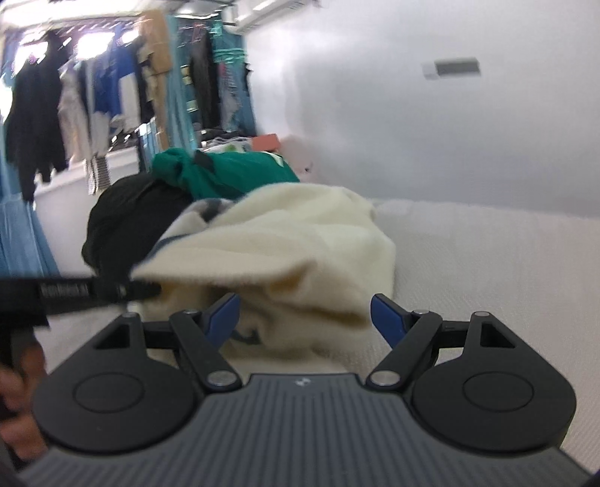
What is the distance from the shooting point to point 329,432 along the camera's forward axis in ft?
0.137

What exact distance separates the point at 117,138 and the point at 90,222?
3.707 feet

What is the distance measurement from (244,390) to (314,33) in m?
2.089

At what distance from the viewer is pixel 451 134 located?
1.314 m

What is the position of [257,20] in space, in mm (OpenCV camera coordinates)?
(-360, -1681, 1656)

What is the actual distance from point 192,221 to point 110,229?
0.207m

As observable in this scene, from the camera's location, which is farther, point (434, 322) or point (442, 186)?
point (442, 186)

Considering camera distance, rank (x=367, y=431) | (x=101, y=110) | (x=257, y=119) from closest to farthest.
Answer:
(x=367, y=431)
(x=101, y=110)
(x=257, y=119)

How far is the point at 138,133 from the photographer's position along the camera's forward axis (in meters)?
1.229

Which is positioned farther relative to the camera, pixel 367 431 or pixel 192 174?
pixel 192 174

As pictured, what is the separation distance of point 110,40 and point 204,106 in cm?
76.2

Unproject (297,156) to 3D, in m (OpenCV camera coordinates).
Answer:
(-0.049, -0.598, 2.016)

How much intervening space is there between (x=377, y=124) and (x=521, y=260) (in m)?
1.399

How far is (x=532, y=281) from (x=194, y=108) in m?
1.871

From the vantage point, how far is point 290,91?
186.0cm

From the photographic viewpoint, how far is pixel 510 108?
104.6 cm

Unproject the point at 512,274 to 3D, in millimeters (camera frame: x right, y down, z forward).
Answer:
(328, 60, 345)

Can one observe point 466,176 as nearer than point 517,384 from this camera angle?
No

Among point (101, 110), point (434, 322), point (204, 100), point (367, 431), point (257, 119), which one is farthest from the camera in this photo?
point (257, 119)

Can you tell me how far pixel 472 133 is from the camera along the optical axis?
1235mm

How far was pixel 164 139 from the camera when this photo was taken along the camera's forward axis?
129.5 centimetres

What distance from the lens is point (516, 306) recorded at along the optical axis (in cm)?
28.1

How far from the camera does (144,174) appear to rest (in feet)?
1.682
